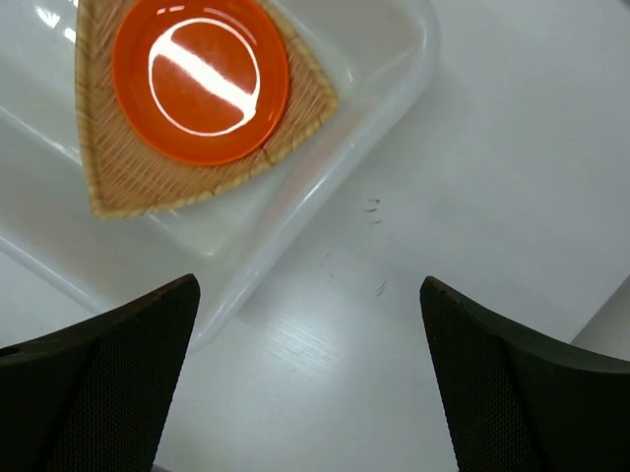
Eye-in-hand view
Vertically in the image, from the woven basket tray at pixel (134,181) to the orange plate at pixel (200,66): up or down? up
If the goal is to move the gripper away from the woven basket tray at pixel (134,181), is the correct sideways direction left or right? right
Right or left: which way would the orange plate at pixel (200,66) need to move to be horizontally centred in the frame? right
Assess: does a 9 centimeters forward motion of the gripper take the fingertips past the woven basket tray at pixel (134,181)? no
